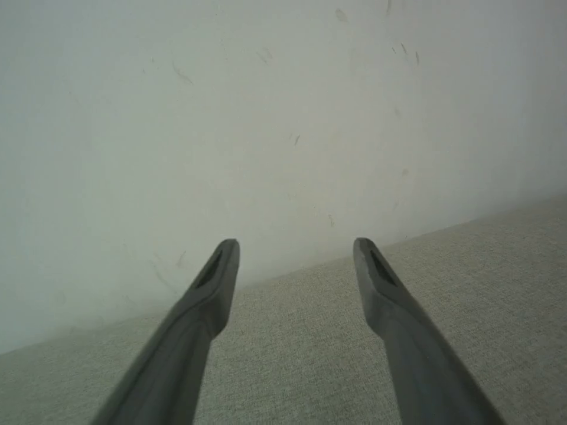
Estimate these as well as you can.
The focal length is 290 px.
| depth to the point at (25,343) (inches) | 17 |
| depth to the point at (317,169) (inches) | 16 |
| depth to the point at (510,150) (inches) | 17 |
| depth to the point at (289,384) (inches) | 8 |
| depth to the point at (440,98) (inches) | 15 |
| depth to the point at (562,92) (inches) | 16 |
